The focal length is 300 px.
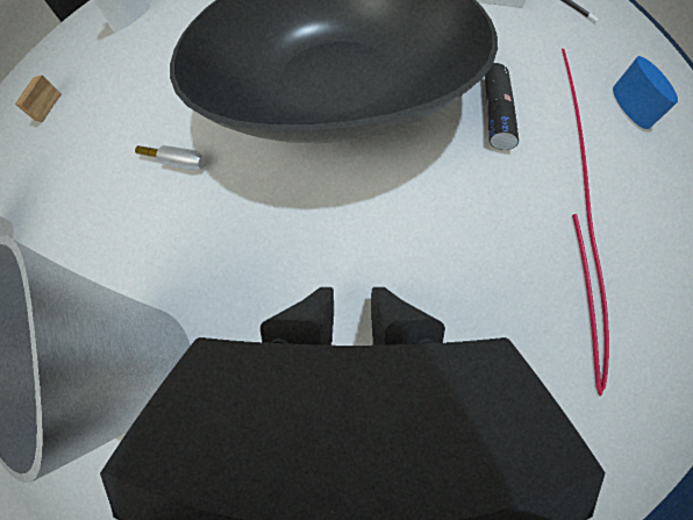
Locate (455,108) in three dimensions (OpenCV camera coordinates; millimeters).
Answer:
(69, -96, 165)

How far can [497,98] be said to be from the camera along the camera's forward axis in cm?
14.7

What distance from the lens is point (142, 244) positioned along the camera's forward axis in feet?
0.511

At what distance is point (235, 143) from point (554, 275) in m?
0.202

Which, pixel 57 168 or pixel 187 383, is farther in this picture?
pixel 57 168

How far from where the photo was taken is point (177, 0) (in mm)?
240

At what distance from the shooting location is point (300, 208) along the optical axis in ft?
0.505

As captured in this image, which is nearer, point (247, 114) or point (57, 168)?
point (247, 114)

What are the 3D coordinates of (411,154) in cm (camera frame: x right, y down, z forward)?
(3.6, -5.9, 15.8)

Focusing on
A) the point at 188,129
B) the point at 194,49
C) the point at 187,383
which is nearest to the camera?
the point at 187,383

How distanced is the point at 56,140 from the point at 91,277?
0.200 m

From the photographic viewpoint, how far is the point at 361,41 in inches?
7.06

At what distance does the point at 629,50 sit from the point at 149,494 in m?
0.513

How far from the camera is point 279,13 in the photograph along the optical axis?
0.168m

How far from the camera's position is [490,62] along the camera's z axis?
106 mm

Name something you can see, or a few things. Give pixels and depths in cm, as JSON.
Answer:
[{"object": "battery", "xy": [500, 108], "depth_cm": 14.4}, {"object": "cylinder", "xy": [643, 93], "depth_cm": 13.2}, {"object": "plug", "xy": [174, 156], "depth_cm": 15.5}, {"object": "cup", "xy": [73, 358], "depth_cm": 5.6}, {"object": "bowl", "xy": [333, 51], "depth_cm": 17.8}]

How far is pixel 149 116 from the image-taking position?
0.598 ft

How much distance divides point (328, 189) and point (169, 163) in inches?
4.12
